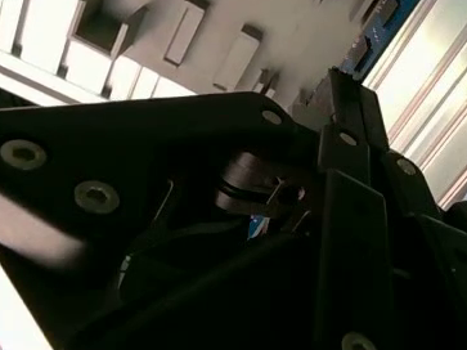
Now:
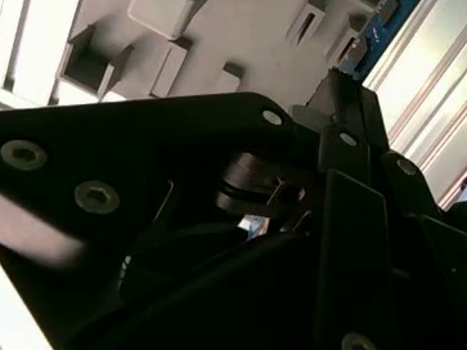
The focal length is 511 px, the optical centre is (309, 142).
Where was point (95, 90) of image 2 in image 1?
[108, 52]
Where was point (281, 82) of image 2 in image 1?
[301, 46]
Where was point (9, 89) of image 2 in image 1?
[17, 55]
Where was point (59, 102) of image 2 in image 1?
[68, 72]
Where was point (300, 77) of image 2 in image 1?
[321, 41]
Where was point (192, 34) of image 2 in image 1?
out of view
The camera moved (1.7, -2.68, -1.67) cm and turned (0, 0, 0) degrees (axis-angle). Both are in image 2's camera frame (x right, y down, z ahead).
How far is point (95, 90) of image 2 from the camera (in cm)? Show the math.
Same point in image 1: (108, 52)
Lens distortion: small
Corrected for the turn = (108, 52) rotated by (0, 0, 0) degrees = (108, 52)
Parallax in y = 52 - 90 = -38 px
Pixels from centre = 52 - 142 = -90 px
Depth = (focal length * move down - pixels from centre * move ahead) / parallax = (511 * (-2.68) - (-90) * (-1.67)) / (-38) = (-1369.48 - 150.3) / (-38) = -1519.78 / (-38) = 40.0 cm
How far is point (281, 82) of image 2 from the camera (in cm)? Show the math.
Same point in image 1: (301, 46)
Lens distortion: small
Corrected for the turn = (301, 46) rotated by (0, 0, 0) degrees = (301, 46)
Parallax in y = 46 - 82 = -36 px
Pixels from centre = 46 - 142 = -96 px
Depth = (focal length * move down - pixels from centre * move ahead) / parallax = (511 * (-2.68) - (-96) * (-1.67)) / (-36) = (-1369.48 - 160.32) / (-36) = -1529.8 / (-36) = 42.5 cm
